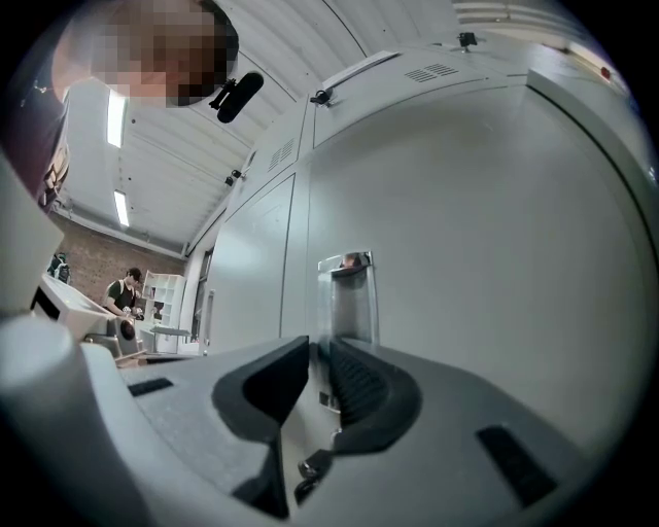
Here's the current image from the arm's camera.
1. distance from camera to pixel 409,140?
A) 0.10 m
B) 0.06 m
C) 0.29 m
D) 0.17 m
A) 0.10 m
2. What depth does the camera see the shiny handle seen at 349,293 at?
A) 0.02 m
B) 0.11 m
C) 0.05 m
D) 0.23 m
B) 0.11 m
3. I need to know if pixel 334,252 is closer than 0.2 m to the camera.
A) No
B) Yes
B) Yes
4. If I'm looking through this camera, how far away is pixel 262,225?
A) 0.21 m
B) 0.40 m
A) 0.21 m
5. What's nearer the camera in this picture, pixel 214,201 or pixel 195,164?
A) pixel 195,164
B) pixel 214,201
A) pixel 195,164
